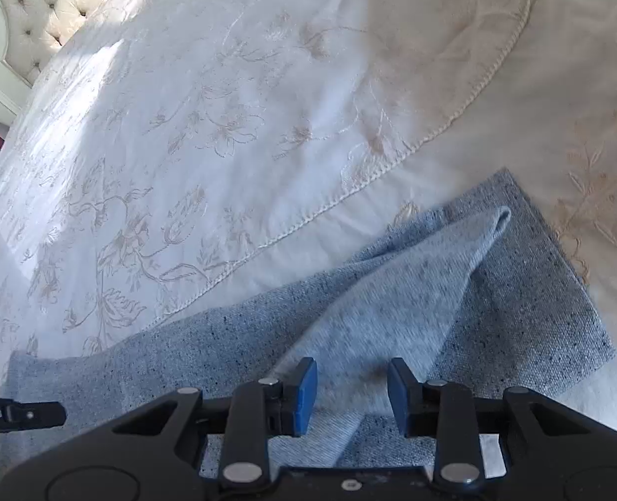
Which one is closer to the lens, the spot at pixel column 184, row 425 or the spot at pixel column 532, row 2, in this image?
The spot at pixel column 184, row 425.

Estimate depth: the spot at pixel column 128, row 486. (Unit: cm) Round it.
Roughly 5cm.

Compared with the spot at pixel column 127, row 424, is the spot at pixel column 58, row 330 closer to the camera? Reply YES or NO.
NO.

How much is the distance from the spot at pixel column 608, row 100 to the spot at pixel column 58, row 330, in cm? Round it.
Roughly 50cm.

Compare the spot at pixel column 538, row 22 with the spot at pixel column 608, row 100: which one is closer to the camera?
The spot at pixel column 608, row 100.

